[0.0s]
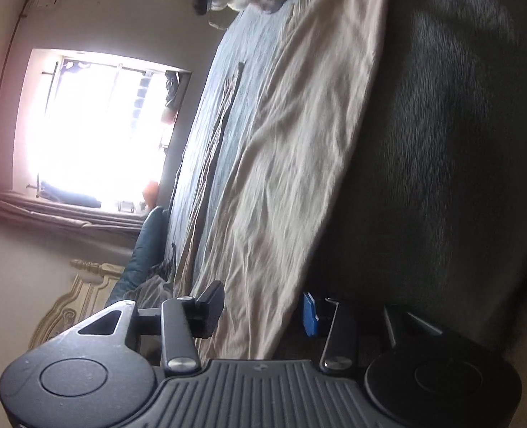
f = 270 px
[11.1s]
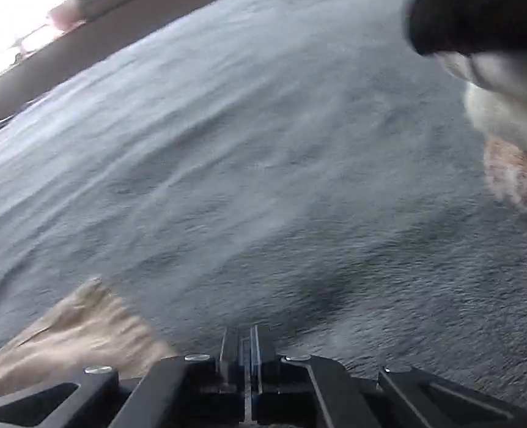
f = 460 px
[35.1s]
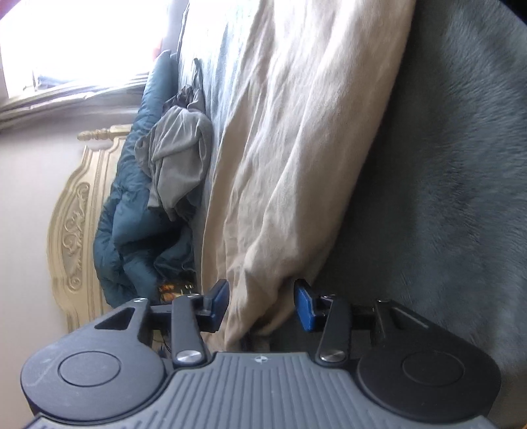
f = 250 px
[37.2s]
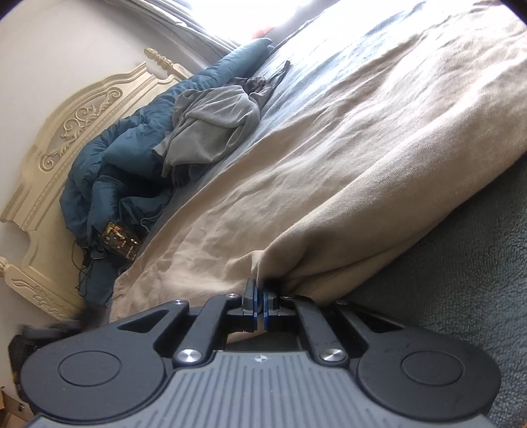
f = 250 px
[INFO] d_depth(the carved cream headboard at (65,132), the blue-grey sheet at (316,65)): 57 cm
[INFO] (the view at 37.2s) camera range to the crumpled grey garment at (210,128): 54 cm
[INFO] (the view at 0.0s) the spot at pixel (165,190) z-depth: 235 cm
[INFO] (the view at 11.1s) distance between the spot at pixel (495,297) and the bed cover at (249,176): 18 cm
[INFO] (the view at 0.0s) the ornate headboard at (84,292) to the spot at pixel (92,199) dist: 94 cm
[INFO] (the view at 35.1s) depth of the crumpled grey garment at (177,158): 56 cm
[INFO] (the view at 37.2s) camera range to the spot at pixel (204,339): 6 cm
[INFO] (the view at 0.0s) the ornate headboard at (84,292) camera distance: 158 cm
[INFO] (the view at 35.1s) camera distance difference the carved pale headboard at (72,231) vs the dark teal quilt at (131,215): 31 cm
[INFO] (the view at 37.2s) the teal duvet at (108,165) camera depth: 74 cm
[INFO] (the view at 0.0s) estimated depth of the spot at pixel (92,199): 214 cm
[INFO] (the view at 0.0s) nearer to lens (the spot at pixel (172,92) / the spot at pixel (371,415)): The spot at pixel (371,415)
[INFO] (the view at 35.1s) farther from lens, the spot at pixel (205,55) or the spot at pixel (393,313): The spot at pixel (205,55)
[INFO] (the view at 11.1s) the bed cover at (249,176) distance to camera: 29 cm
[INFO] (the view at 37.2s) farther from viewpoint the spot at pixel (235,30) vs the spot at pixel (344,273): The spot at pixel (235,30)
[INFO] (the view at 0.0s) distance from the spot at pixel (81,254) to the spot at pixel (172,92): 167 cm
